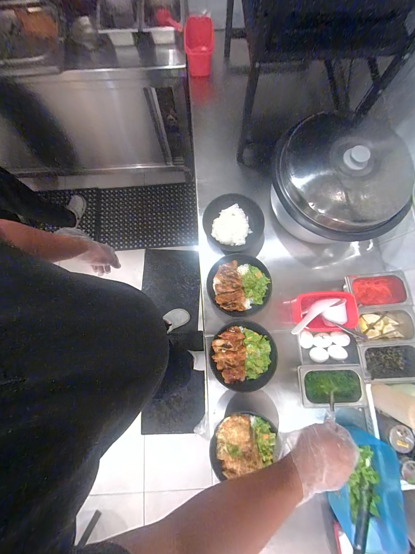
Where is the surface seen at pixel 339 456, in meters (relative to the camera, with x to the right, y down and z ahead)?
(0.230, 0.313, 0.368)

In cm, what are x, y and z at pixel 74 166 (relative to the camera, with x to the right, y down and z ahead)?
(-87.4, -72.7, 138.5)

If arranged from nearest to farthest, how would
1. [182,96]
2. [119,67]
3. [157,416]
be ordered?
1. [119,67]
2. [182,96]
3. [157,416]

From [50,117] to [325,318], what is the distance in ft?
5.01

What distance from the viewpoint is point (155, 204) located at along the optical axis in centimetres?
159.7

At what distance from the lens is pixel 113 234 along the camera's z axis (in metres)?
1.56

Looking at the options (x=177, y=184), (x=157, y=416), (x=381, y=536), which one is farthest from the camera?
(x=177, y=184)

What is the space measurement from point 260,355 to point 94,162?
153.3 centimetres

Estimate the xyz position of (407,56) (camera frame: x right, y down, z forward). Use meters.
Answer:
(0.465, -0.514, 0.491)

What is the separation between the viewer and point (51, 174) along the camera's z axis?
142.5 cm

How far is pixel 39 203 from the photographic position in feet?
4.57

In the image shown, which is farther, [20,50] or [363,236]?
[20,50]

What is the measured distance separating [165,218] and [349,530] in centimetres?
163.5

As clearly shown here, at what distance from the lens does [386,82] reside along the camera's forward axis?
0.55 meters

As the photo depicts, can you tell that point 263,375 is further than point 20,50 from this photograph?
No

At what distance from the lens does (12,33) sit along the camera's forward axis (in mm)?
829

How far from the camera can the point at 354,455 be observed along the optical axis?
0.37m

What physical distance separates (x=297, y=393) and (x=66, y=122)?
160.9cm

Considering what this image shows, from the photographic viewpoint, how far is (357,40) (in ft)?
1.55

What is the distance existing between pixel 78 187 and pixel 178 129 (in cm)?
88.9

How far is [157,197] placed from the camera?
1.61 meters

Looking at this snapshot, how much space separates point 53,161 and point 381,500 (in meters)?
2.06

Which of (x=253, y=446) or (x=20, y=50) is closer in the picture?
(x=253, y=446)
